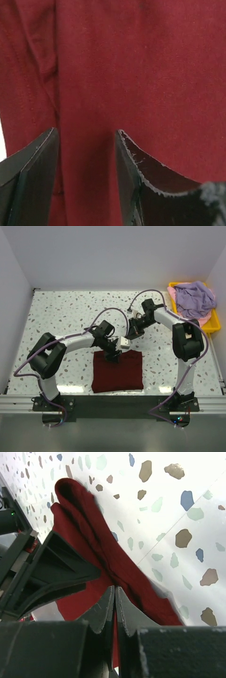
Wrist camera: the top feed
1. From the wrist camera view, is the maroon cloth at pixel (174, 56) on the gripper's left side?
No.
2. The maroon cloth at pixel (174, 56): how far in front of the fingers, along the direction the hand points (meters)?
0.043 m.
